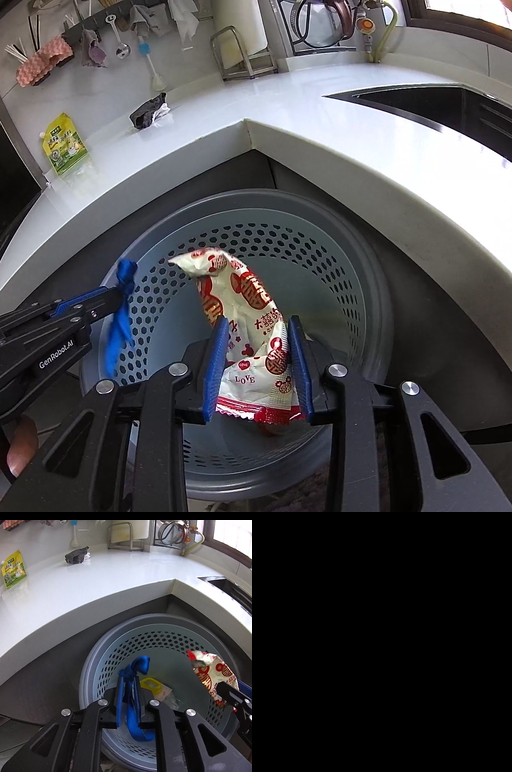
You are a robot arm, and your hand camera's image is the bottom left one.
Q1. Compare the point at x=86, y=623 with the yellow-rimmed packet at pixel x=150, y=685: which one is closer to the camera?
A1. The point at x=86, y=623.

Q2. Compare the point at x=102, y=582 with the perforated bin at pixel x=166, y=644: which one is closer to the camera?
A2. The point at x=102, y=582.

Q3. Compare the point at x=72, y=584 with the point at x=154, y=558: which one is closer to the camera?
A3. The point at x=72, y=584.

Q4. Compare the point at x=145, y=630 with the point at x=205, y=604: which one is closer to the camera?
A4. The point at x=205, y=604.

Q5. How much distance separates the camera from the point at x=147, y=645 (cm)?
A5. 26.8 cm.

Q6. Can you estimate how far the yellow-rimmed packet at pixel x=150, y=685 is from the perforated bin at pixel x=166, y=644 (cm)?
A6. 16.4 cm.

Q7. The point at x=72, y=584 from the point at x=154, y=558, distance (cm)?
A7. 31.8 cm.

